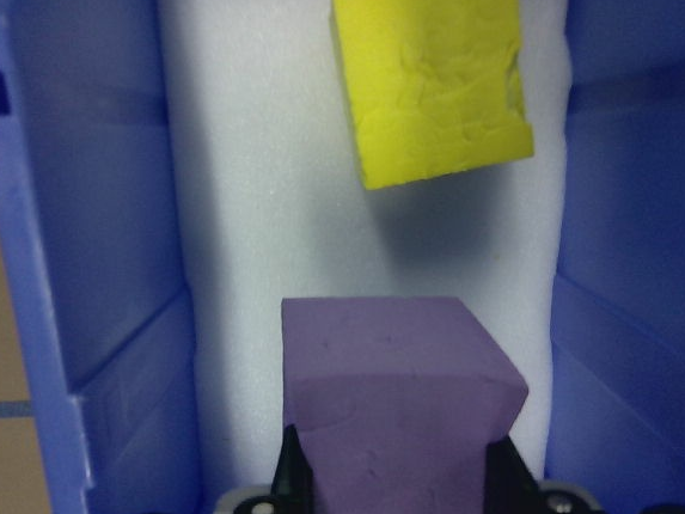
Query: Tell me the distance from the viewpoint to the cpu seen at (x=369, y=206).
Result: The camera can't see the cpu from here.
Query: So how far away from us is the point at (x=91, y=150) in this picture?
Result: Roughly 0.175 meters from the viewpoint.
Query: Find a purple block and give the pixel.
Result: (x=397, y=389)
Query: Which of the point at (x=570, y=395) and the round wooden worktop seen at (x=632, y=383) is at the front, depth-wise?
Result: I can't answer that: there isn't a round wooden worktop in the photo.
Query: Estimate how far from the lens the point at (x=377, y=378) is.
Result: Roughly 0.135 meters.
